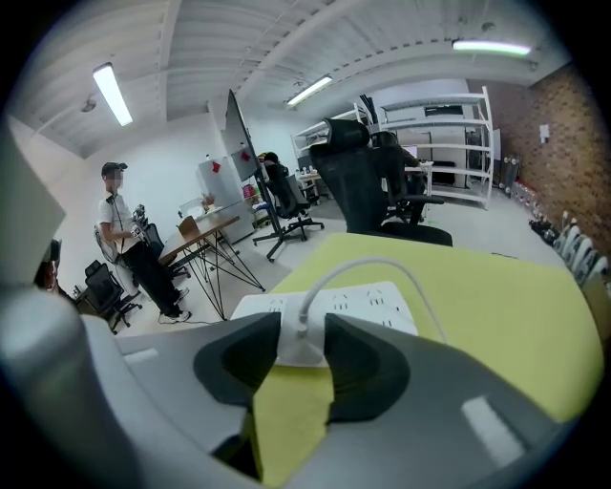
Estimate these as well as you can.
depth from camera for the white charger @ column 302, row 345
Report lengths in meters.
0.123 m.
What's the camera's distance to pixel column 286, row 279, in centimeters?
26.4 cm.
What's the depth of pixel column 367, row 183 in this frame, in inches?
29.0 in.
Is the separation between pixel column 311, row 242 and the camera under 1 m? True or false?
False.
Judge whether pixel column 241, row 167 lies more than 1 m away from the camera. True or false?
True.
